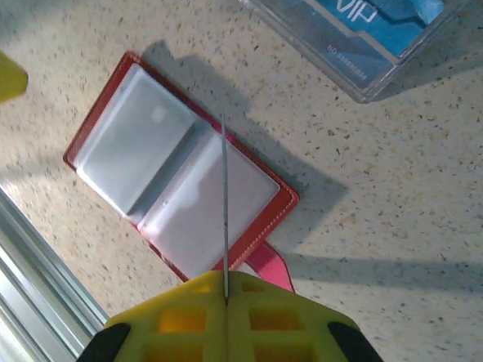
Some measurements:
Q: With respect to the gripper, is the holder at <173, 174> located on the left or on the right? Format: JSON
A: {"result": "left"}
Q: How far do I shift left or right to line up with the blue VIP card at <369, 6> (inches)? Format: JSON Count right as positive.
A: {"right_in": 2.7}
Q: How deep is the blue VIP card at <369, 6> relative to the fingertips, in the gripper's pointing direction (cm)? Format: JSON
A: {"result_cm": 10.3}
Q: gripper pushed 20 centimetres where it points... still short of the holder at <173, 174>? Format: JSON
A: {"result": false}
